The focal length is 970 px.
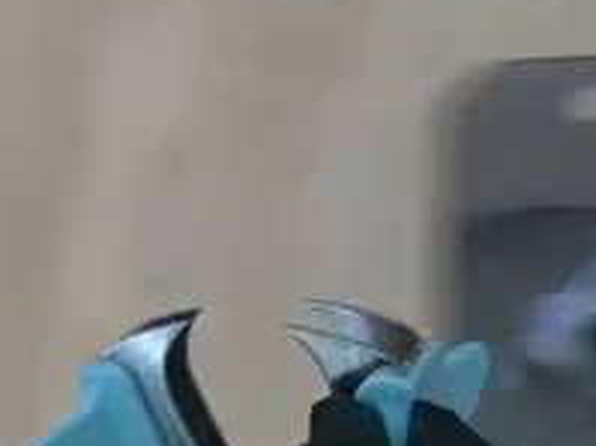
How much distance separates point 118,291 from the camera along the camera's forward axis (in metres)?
0.360

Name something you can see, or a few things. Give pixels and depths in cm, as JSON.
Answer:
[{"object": "stapler remover", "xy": [193, 432], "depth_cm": 12.2}]

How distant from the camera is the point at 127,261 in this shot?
0.364 metres

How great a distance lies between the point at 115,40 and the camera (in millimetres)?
406

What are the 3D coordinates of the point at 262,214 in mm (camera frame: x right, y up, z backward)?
(-14, 3, -365)

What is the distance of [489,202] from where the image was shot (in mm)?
343

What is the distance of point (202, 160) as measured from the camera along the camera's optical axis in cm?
37.7

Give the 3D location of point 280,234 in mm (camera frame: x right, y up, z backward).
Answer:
(-7, -5, -360)

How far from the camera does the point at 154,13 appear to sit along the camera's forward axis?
40.9cm

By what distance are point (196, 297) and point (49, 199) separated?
0.245 ft

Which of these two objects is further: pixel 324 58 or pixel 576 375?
pixel 324 58

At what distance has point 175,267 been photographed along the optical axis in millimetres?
360

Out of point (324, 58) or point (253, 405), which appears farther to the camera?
point (324, 58)

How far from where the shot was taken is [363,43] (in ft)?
1.275

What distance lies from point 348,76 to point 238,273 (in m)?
0.091

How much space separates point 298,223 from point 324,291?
0.097ft

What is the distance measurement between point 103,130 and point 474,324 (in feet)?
0.544
